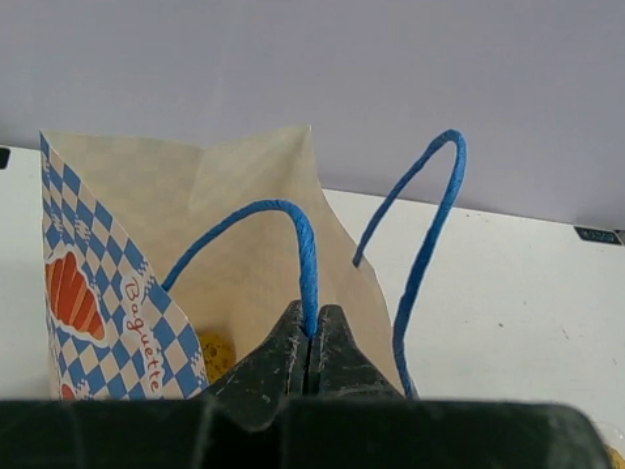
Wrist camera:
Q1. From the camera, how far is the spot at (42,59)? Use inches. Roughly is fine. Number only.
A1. 21

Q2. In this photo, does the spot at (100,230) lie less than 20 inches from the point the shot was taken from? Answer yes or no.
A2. Yes

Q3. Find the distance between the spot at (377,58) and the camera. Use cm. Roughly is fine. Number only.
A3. 59

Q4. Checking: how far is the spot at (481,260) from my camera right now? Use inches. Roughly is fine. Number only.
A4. 29

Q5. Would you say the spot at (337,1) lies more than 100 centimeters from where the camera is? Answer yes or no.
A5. No

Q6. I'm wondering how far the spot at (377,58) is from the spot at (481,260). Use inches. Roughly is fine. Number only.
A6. 13

